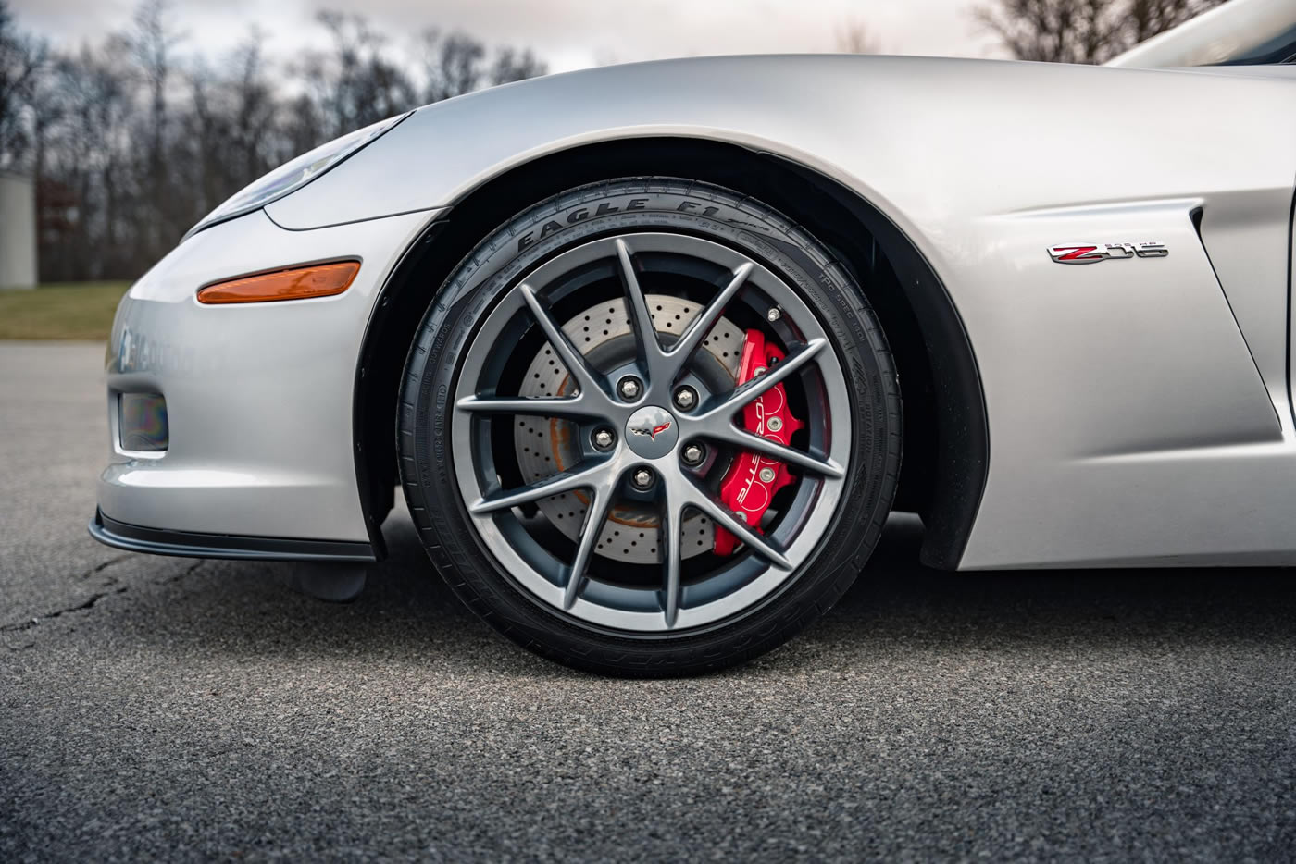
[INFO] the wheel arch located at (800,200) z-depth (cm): 182
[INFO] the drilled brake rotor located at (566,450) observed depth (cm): 184
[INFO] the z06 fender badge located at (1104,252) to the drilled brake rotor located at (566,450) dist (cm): 74
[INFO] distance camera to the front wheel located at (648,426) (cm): 175
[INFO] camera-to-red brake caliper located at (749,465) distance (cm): 183
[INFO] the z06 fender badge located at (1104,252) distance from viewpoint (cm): 170
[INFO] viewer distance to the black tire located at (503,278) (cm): 174
